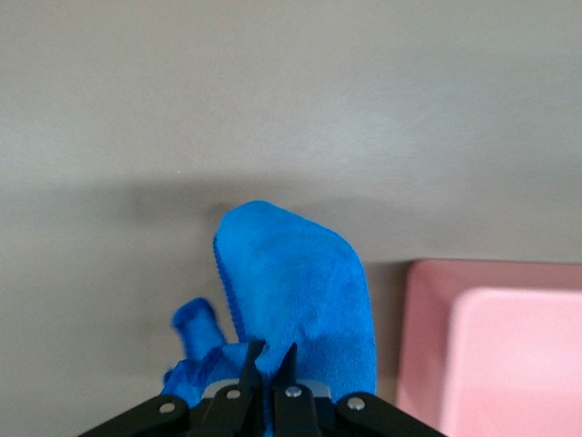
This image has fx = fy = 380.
**Identify whichever of the spot at x=330, y=409 and the bin located at x=509, y=360 lies farther from the camera.**
the bin located at x=509, y=360

**Along the viewing direction, how far away is the cloth located at x=295, y=283?**
about 148 mm

**Compute the depth of the spot at x=395, y=15 in camera coordinates.**
about 254 mm

